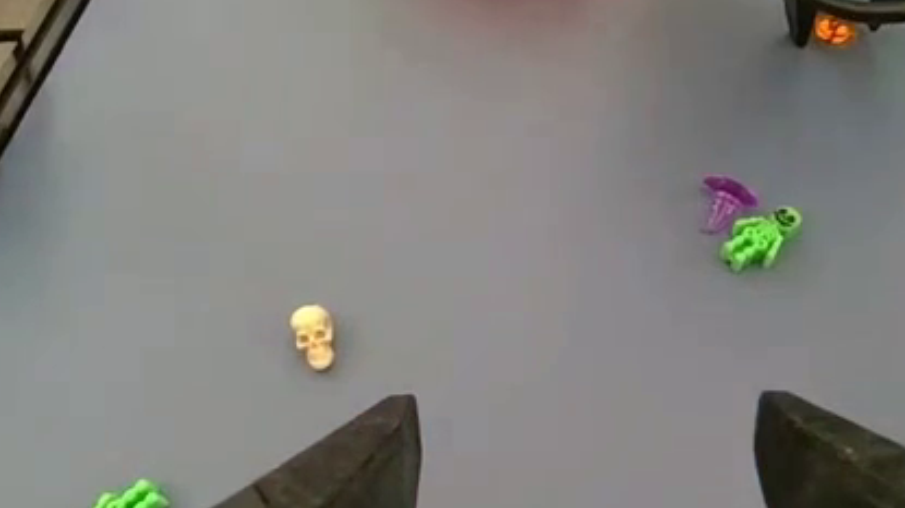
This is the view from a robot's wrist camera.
**Question:** If I rotate the picture 270 degrees clockwise, is the gripper above or below the cream skull?
**Answer:** Above

**Question:** When passing the purple trinket over to the cream skull, does the object travel leftward in the photo?
**Answer:** Yes

**Question:** Which of the cream skull or the purple trinket leaves more empty space between itself and the bottom of the image?
**Answer:** The purple trinket

**Question:** If the centre marker had to be moved to sit on the purple trinket, should the marker go left or right?
**Answer:** Right

